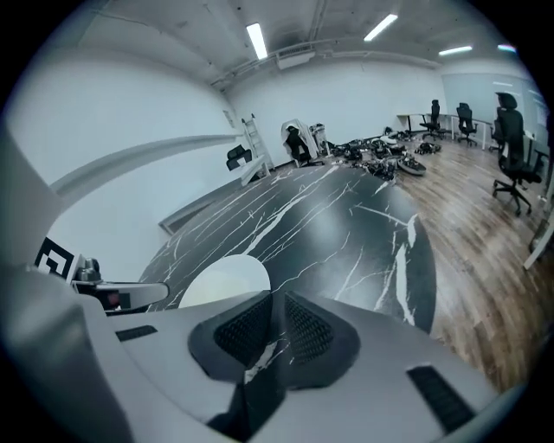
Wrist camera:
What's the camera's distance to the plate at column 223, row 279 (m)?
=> About 0.17m
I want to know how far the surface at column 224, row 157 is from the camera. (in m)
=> About 2.44m
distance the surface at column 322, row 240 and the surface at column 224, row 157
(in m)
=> About 2.91m
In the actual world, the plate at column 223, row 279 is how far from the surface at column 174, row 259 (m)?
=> About 0.26m
